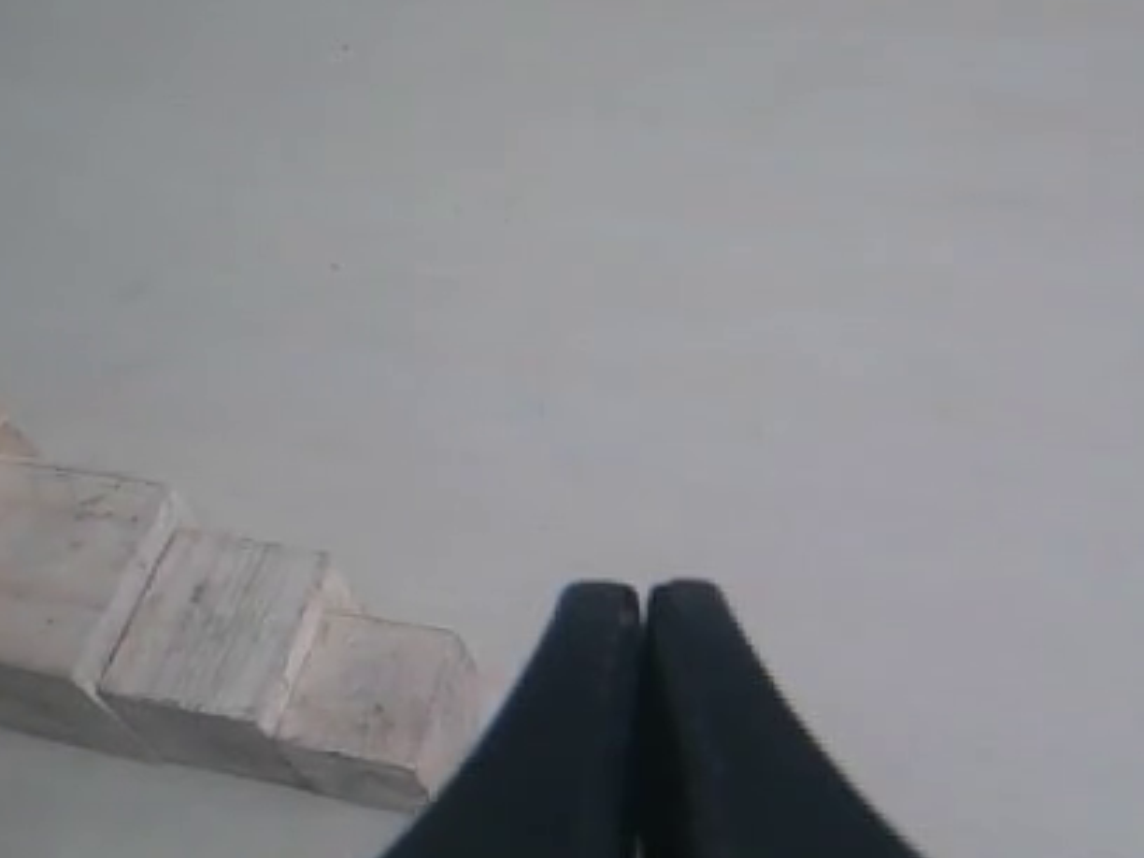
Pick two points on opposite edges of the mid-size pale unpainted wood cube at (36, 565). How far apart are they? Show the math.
True span ≈ 7.7 cm
Edges: (10, 727), (53, 467)
Span in pixels = √((53 - 10)² + (727 - 467)²) = 264 px
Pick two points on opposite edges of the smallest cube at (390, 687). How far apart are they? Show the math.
True span ≈ 5.1 cm
Edges: (353, 800), (410, 627)
Span in pixels = √((410 - 353)² + (800 - 627)²) = 182 px
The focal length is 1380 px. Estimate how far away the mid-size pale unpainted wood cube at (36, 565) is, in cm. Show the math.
Depth = focal length · true span / span in pixels = 1380 · 7.7 / 264 = 40.2 cm
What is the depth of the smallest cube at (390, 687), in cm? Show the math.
Depth = focal length · true span / span in pixels = 1380 · 5.1 / 182 = 38.7 cm
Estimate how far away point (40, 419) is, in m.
0.494
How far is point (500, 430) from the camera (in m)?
0.465
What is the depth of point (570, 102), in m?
0.562
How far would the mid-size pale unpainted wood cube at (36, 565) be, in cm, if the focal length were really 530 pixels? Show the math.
Depth = focal length · true span / span in pixels = 530 · 7.7 / 264 = 15.5 cm
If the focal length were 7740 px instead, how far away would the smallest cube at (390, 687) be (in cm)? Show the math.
Depth = focal length · true span / span in pixels = 7740 · 5.1 / 182 = 216.9 cm
